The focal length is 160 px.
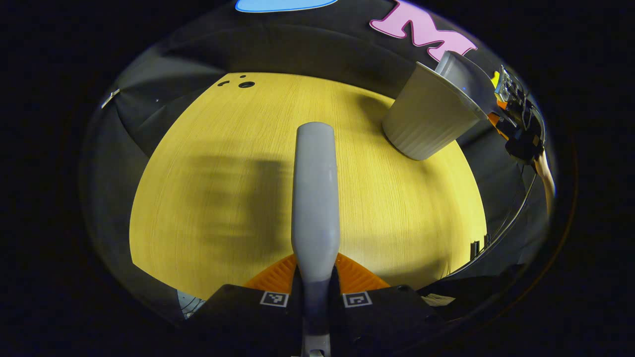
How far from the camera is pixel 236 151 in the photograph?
27.2 cm

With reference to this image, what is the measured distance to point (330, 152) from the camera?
130 millimetres

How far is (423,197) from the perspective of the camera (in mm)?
318

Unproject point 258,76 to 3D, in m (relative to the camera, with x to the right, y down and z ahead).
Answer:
(-0.219, -0.449, 0.442)

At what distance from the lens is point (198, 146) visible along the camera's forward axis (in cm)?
26.0

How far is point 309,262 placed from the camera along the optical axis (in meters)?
0.097

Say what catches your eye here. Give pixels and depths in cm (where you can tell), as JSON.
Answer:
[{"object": "tilted dustpan", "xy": [464, 77]}, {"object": "yellow desktop", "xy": [223, 163], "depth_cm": 25.5}, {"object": "grey broom handle", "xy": [315, 193], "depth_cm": 11.4}, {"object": "cable", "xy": [510, 223]}, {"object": "bin", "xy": [423, 121], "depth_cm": 26.3}]

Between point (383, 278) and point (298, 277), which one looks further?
point (383, 278)

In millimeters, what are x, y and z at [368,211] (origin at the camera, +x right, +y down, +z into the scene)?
(93, 62, 271)

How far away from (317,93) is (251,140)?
288 mm

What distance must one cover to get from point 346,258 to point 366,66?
2.037ft

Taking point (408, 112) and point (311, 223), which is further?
point (408, 112)

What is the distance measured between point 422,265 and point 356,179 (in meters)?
0.261

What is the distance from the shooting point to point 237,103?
0.343m

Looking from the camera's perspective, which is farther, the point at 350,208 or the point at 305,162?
the point at 350,208

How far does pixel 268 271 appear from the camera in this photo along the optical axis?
10.2cm

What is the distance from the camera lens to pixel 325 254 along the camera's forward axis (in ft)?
0.325

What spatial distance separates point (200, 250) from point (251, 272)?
0.302 feet
